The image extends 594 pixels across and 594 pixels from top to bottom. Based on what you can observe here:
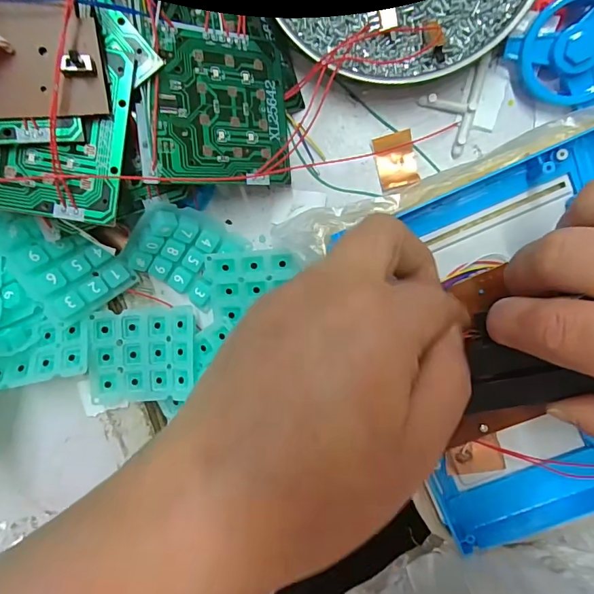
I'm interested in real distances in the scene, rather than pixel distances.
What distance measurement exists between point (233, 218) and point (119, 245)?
6.2 cm

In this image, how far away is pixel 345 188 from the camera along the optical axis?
0.789ft

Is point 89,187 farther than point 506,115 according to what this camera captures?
No

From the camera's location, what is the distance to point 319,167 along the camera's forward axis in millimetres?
241

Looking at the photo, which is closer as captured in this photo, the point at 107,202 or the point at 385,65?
the point at 107,202

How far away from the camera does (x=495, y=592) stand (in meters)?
0.20

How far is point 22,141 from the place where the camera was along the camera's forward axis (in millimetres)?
179

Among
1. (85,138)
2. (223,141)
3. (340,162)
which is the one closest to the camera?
(85,138)

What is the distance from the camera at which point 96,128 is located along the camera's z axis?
185 mm

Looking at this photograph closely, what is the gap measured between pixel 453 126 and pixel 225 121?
11.8 cm

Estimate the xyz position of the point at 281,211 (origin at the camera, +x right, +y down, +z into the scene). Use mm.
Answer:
(-8, -47, 245)

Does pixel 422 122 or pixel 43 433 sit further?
pixel 43 433

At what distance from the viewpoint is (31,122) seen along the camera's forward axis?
0.582 ft

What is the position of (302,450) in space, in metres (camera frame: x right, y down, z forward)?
(0.001, 0.039, 0.111)

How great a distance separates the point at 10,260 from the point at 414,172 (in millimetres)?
213

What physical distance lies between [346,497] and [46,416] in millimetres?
217

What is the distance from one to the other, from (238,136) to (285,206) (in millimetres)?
46

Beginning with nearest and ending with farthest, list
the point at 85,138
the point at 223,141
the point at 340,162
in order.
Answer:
1. the point at 85,138
2. the point at 223,141
3. the point at 340,162

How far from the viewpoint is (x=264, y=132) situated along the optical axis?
22.3 cm

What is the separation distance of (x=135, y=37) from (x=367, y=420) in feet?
0.60

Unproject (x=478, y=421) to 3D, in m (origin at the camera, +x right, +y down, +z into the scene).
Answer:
(0.087, 0.059, 0.210)

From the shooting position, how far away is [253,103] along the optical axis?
0.22 metres

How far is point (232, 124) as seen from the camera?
0.21 metres
